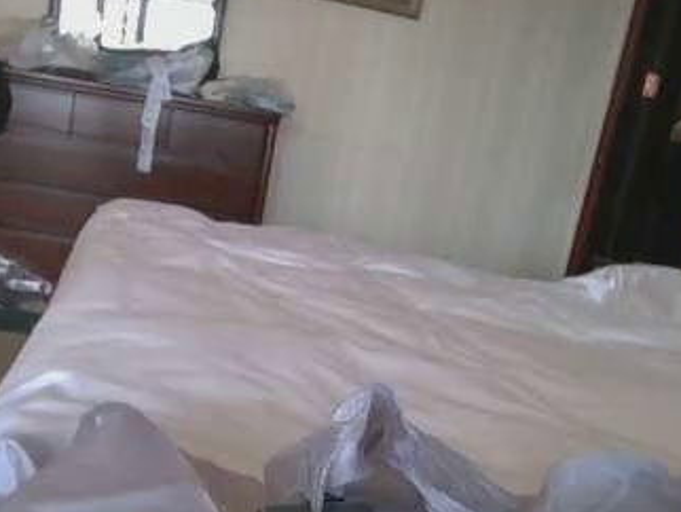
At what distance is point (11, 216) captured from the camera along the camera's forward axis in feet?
10.058

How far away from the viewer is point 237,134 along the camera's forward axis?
3.200 meters

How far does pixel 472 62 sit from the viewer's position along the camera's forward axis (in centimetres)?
387.4

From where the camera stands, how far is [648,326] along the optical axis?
1.463 m

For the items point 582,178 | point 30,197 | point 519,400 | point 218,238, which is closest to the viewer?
point 519,400

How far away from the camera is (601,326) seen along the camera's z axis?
140.0 centimetres

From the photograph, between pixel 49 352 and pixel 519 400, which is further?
pixel 519 400

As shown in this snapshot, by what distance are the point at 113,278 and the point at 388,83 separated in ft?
9.631

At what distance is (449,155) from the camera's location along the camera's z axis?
392.6 cm

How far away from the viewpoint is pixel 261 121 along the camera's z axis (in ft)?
10.529

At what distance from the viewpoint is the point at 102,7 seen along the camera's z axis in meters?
3.418

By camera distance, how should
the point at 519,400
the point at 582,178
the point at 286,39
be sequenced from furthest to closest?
the point at 582,178 > the point at 286,39 > the point at 519,400

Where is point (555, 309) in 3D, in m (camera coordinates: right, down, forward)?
(0.371, 0.096, 1.487)

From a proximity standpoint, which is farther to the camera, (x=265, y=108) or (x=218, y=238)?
(x=265, y=108)

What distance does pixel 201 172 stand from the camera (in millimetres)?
3192

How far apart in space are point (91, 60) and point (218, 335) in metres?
2.581

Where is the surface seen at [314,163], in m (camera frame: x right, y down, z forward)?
(-0.125, -0.407, 3.787)

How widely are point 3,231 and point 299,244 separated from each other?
1.849m

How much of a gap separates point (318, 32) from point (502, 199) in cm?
115.4

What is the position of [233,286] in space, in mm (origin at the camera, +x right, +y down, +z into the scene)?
(-144, 42, 1113)

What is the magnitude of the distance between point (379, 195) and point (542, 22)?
41.51 inches

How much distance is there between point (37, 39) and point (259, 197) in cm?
100.4

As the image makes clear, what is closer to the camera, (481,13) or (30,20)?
(30,20)
